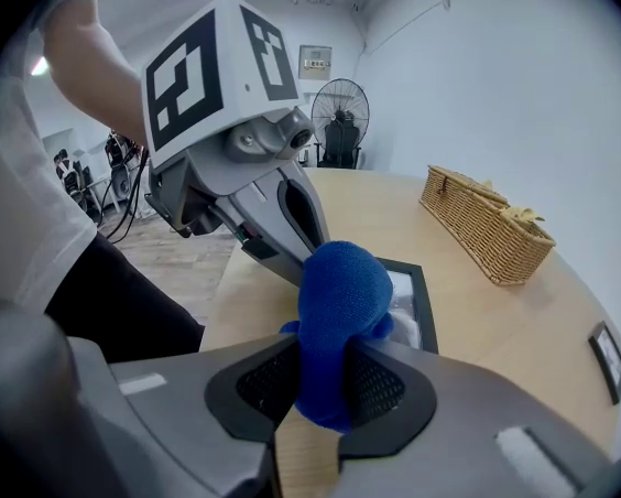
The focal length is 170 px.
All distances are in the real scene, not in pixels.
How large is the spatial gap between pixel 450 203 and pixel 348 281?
13.01 inches

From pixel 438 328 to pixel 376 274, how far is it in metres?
0.104

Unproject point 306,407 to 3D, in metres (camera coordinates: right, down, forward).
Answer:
(-0.004, 0.092, 0.075)

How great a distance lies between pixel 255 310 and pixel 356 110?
2262mm

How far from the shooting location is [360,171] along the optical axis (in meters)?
0.616

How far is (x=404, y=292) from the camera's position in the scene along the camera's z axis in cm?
14.8

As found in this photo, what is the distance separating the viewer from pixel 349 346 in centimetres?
8.0

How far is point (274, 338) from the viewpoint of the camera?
84 mm

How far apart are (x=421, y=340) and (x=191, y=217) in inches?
7.60

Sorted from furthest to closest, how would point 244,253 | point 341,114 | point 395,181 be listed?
point 341,114, point 395,181, point 244,253

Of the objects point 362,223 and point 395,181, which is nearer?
point 362,223

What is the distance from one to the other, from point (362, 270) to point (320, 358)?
0.055 m

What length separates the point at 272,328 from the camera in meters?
0.134

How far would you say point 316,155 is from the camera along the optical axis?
231.9cm

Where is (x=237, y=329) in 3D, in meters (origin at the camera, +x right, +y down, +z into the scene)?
(-0.065, 0.070, 0.132)

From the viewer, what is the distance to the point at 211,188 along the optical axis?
0.070m

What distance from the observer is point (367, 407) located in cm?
5.7

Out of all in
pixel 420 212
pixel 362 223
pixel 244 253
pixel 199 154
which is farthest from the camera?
pixel 420 212

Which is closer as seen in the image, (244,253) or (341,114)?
(244,253)

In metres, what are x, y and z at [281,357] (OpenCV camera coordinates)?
(-0.015, 0.051, 0.070)

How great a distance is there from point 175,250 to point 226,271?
1.755 metres

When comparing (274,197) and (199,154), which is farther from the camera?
(274,197)

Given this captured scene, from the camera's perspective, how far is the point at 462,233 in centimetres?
23.0
